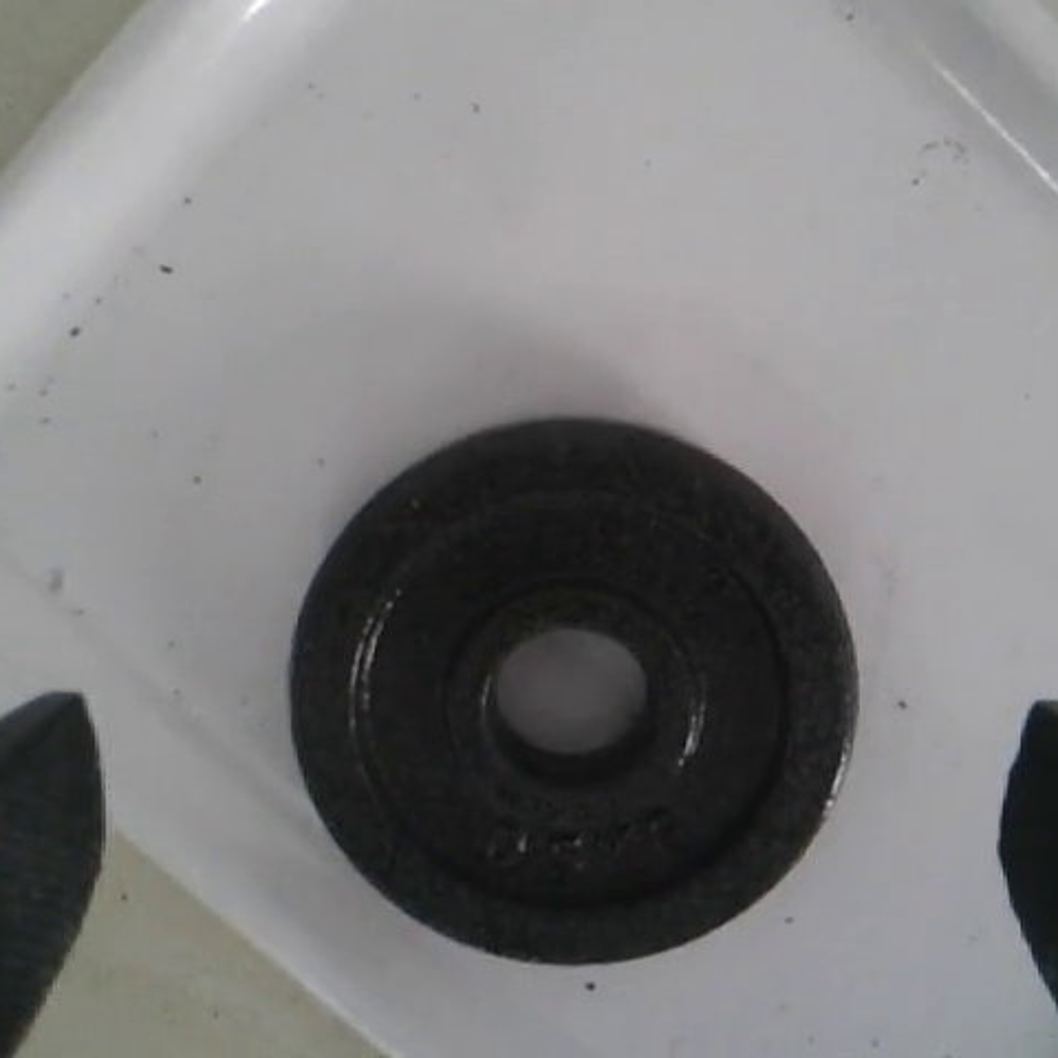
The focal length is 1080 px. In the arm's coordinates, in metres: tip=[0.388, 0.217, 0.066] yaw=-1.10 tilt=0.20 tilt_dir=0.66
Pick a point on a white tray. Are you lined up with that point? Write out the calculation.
White tray: at (878, 252)
Where the gripper would land: (575, 626)
Error right in the picture ≈ 0.048 m
Error up in the picture ≈ 0.062 m
Picture right, in the arm's axes = (cos(yaw), sin(yaw)) = (cos(-1.10), sin(-1.10)) = (0.454, -0.891)
Picture up, in the arm's axes = (-sin(yaw), cos(yaw)) = (0.891, 0.454)
Move = error right × picture right + error up × picture up = 0.048 × (0.454, -0.891) + 0.062 × (0.891, 0.454) = (0.077, -0.015) m
Goal = tip + move = (0.388, 0.217) + (0.077, -0.015) = (0.465, 0.202) m
Distance to move = √(0.077² + (-0.015)²) = 0.078 m
Lined up (within 0.02 m)? 0.078 ≥ 0.02, so no
